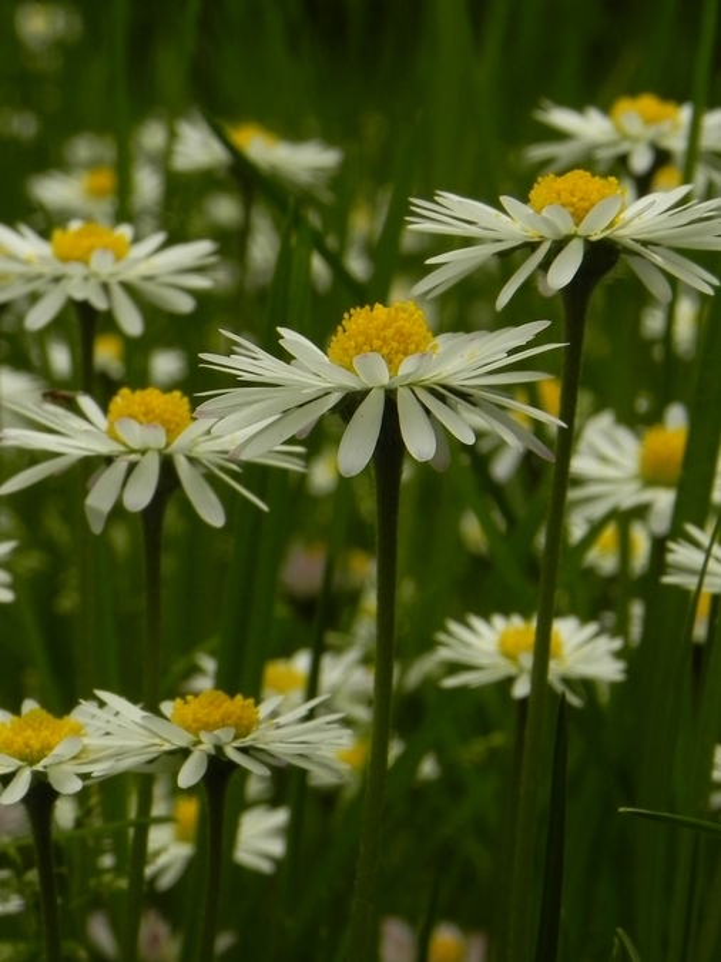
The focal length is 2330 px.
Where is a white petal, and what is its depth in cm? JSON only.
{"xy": [361, 435], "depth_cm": 15.6}
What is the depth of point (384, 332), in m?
0.17
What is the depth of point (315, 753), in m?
0.17
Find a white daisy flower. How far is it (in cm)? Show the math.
Position in the image: (378, 379)
Edges: (198, 408), (543, 376)
Size in the image = sqrt((543 - 198)^2 + (408 - 376)^2) = 346 px
True size: about 2.4 cm
Distance from the camera = focal length * true size / size in the image = 2330 * 2.4 / 346 = 16.2 cm
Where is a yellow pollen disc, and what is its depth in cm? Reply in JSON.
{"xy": [381, 335], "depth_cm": 17.0}
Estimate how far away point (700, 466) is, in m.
0.21
